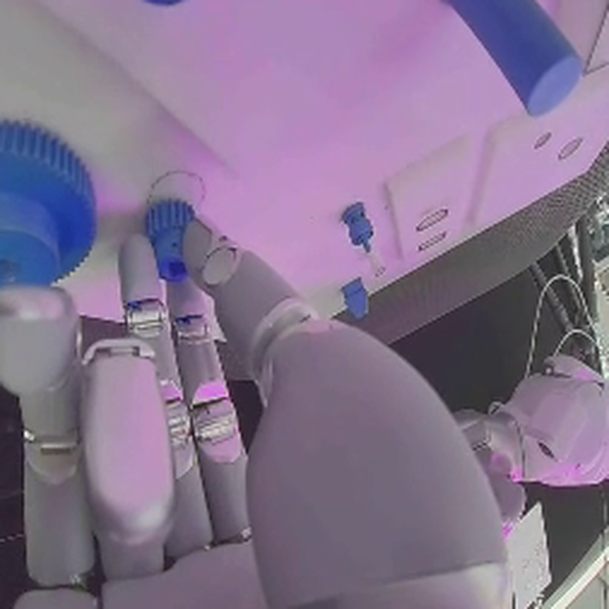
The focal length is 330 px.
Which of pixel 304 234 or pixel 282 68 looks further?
pixel 304 234

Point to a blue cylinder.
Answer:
(506, 20)

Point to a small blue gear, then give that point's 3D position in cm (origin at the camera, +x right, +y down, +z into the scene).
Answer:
[167,220], at (-5.3, -2.7, 11.8)

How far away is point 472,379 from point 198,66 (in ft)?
3.456

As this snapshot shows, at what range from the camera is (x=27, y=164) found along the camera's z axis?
6.5cm

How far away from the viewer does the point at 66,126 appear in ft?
0.242

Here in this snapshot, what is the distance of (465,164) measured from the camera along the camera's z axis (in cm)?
17.9

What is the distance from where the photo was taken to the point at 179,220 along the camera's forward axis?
0.119 metres

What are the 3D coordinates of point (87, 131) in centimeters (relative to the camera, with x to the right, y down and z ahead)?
(-6.3, -4.4, 7.9)

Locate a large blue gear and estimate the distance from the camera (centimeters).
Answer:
(1, 205), 6.4 centimeters

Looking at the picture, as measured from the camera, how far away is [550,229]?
422mm

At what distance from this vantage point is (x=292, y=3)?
67mm

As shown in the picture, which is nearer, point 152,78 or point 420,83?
point 152,78

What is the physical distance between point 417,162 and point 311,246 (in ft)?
0.251

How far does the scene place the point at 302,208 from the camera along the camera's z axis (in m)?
0.166

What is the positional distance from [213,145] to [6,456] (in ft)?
2.356

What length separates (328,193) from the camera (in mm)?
164

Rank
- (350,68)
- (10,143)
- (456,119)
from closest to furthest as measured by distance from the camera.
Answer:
(10,143) → (350,68) → (456,119)

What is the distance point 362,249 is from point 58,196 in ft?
0.644

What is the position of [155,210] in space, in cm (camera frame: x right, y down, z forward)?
(-5.8, -3.1, 11.8)
